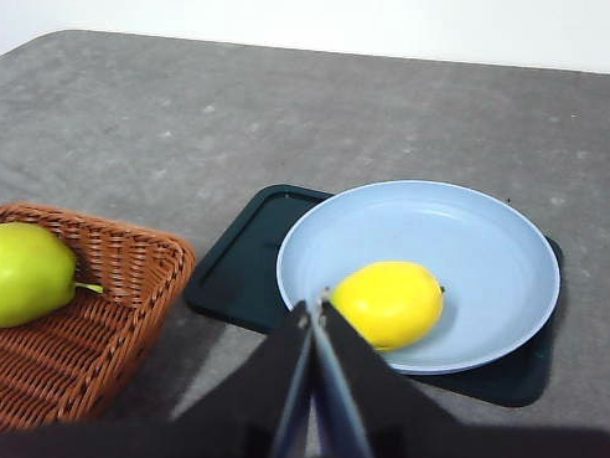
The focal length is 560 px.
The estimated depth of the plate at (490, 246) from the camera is 0.43 meters.
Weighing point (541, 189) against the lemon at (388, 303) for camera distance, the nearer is the lemon at (388, 303).
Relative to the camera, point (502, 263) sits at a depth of 0.41 meters.
